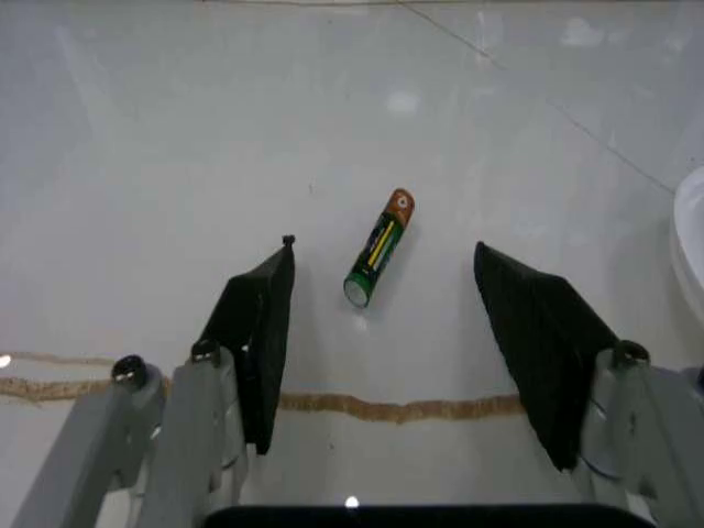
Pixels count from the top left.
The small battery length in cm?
~4.1 centimeters
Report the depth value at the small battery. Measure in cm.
~11.7 centimeters
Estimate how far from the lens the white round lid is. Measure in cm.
~12.0 centimeters
